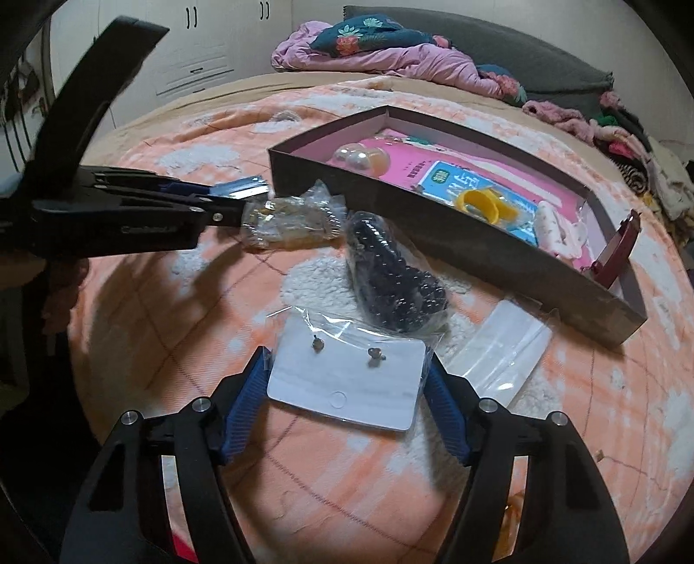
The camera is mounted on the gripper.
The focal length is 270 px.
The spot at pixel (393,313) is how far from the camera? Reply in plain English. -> In this image, the depth of the spot at pixel (393,313) is roughly 124 mm.
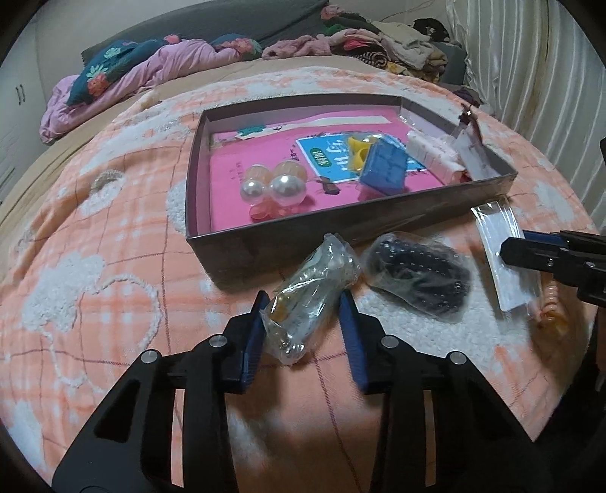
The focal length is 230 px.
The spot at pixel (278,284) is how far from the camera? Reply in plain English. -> In this image, the depth of the spot at pixel (278,284) is roughly 132 mm.
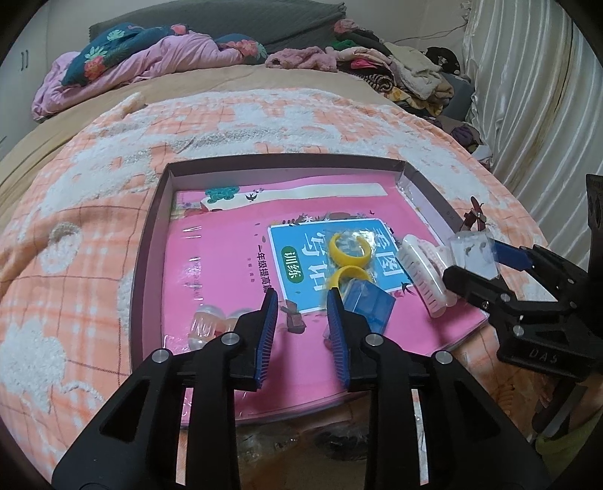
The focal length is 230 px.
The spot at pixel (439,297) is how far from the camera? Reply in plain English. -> In this image, the depth of the spot at pixel (439,297) is roughly 159 mm.
